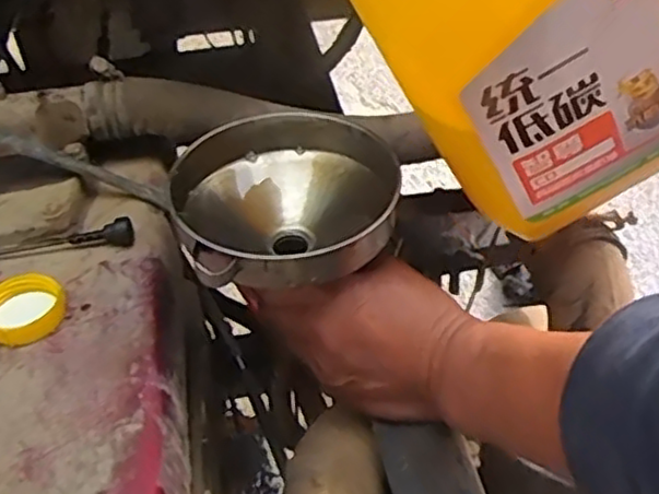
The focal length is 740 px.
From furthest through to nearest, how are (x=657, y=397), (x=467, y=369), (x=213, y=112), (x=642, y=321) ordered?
1. (x=213, y=112)
2. (x=467, y=369)
3. (x=642, y=321)
4. (x=657, y=397)

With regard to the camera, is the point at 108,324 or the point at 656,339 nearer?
the point at 656,339

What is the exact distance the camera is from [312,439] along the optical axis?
1.578ft

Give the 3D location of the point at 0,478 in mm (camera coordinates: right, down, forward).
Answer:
(-162, 114, 362)

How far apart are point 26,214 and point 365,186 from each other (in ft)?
0.739

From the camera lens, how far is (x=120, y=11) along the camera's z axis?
1.037m

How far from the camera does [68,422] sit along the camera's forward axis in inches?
15.16

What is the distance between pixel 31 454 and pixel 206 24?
0.900 meters

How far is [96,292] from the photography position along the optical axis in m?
0.456

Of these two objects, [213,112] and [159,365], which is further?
[213,112]

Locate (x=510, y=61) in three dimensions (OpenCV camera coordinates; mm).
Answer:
(93, -95, 377)

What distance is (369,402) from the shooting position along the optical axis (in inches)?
17.89

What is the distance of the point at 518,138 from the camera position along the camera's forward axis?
41.2 centimetres

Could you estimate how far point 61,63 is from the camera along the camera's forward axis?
3.305 feet

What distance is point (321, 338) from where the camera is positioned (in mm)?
436

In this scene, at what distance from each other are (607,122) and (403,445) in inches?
8.82

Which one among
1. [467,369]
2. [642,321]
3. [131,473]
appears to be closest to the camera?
[642,321]

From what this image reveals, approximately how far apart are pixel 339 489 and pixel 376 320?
0.100m

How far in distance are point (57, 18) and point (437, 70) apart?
2.428ft

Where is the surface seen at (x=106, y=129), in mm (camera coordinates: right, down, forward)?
(-161, -85, 529)

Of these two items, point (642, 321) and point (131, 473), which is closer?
point (642, 321)

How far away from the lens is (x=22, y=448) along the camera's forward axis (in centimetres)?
37.2

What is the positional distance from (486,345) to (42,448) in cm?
23.8
